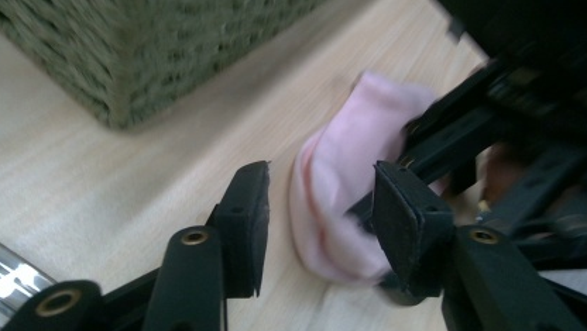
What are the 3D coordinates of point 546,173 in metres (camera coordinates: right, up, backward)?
(0.100, -0.003, -0.120)

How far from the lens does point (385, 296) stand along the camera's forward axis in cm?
15.9

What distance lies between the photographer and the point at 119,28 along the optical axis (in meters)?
0.079

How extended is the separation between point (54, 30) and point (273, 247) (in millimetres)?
113

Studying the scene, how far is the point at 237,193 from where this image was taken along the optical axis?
82 mm

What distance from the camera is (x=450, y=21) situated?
1.216 ft

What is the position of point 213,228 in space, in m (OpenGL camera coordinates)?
(-0.019, -0.015, -0.073)

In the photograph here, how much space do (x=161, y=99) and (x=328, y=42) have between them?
13.9 cm

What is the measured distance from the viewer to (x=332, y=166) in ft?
0.539

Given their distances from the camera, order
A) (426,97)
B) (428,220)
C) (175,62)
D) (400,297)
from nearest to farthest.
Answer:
(428,220), (175,62), (400,297), (426,97)

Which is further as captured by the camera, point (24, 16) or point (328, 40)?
point (328, 40)

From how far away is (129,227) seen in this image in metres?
0.112

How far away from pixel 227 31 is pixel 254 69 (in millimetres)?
44

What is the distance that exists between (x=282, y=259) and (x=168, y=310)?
0.091m

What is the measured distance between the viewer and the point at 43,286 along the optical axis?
0.093 m

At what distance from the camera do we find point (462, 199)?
8.99 inches

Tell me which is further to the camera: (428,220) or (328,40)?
(328,40)

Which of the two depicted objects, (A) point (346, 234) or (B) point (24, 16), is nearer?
(B) point (24, 16)

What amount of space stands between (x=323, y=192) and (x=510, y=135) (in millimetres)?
93

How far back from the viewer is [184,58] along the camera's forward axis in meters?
0.119

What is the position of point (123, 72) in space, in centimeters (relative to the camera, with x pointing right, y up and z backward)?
(-5.2, 2.9, -9.3)

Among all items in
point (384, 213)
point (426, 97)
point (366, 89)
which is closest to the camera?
point (384, 213)

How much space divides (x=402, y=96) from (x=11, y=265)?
0.735 feet
